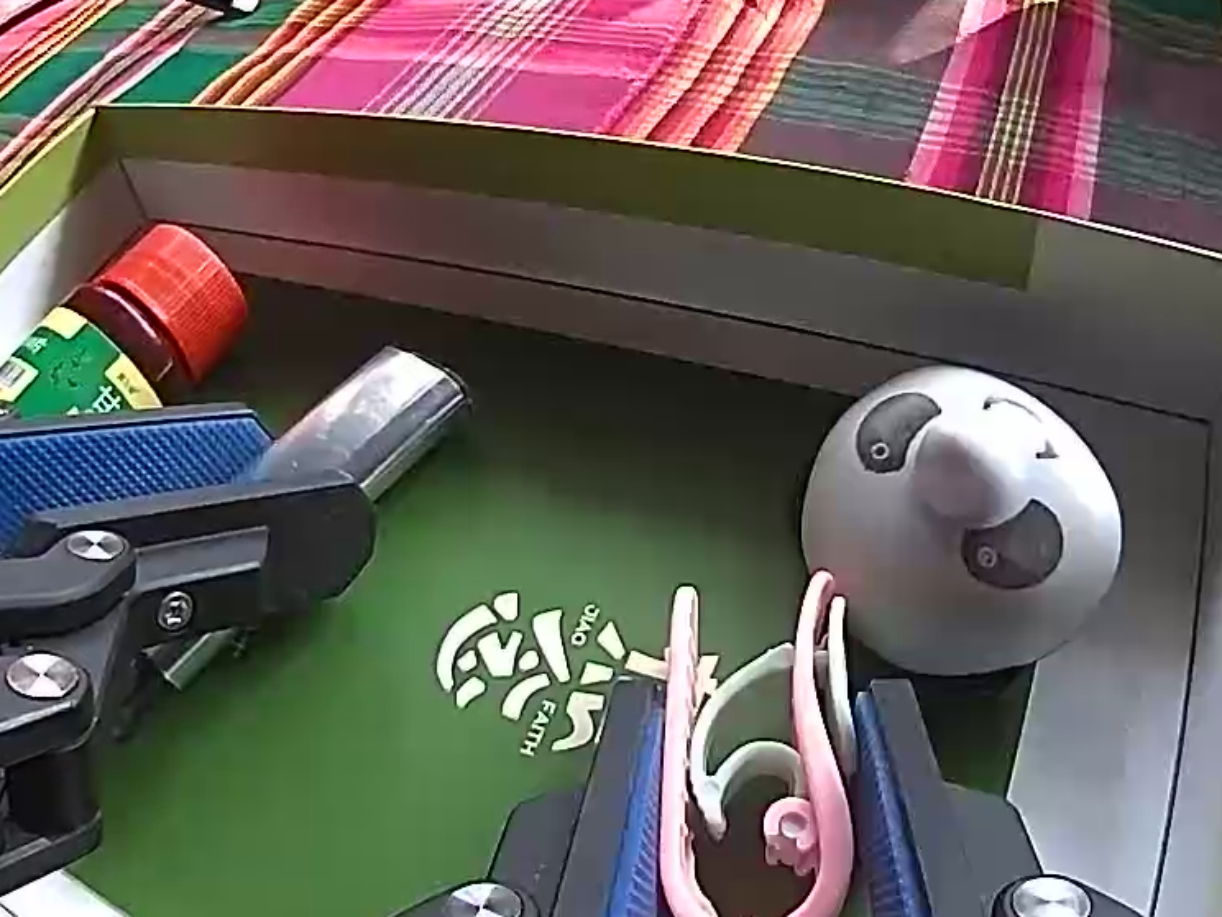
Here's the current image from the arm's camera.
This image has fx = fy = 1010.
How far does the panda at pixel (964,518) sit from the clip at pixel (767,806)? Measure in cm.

About 4.3 centimeters.

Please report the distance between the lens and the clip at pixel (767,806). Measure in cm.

About 11.8 centimeters.

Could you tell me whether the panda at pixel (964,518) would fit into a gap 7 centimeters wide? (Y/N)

Y.

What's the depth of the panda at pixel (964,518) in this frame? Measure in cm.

About 12.5 centimeters.

